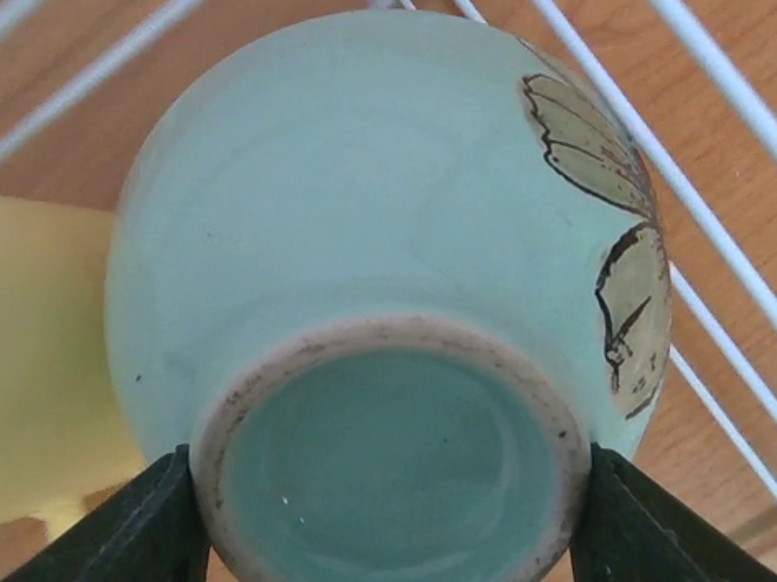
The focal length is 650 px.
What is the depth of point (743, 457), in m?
0.167
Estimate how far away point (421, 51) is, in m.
0.101
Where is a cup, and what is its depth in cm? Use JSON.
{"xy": [388, 299], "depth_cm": 8.1}
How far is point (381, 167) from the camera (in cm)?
8.8
